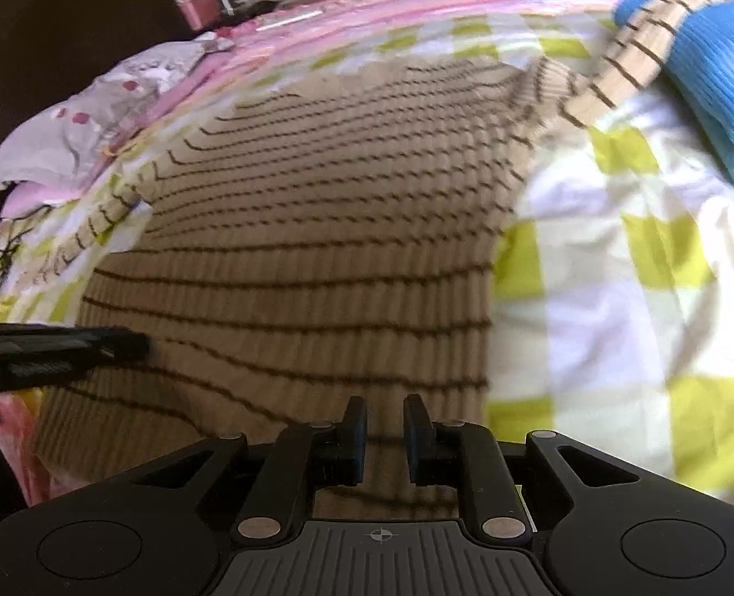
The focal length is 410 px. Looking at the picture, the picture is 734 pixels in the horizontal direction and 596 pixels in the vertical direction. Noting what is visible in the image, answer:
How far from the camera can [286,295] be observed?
0.834ft

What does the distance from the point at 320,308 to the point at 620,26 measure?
409 mm

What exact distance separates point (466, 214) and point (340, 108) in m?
0.246

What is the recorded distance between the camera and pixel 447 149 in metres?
0.305

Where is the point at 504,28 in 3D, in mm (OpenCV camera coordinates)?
(189, -382, 478)

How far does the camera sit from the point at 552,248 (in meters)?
0.227

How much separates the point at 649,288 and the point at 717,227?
7.7cm

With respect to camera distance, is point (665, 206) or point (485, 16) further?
point (485, 16)

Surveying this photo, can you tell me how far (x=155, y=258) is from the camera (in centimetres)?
31.8

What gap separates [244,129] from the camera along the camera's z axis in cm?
46.4

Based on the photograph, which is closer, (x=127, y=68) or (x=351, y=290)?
(x=351, y=290)

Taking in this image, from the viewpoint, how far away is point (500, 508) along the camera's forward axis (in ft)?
0.192

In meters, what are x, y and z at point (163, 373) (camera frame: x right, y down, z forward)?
(-0.138, 0.050, 0.256)

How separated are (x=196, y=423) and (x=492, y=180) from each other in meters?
0.244

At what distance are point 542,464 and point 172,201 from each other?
1.433ft

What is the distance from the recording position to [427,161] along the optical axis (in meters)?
0.303

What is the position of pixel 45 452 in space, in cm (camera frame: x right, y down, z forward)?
(-26.7, 12.5, 25.1)

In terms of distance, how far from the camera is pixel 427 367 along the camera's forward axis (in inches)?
7.82

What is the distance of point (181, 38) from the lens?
1321 mm

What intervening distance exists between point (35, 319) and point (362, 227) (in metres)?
0.437

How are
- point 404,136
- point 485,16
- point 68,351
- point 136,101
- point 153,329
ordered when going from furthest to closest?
point 136,101 → point 485,16 → point 404,136 → point 153,329 → point 68,351

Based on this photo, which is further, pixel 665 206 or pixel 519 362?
pixel 665 206

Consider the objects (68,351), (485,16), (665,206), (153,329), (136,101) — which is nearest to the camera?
(68,351)
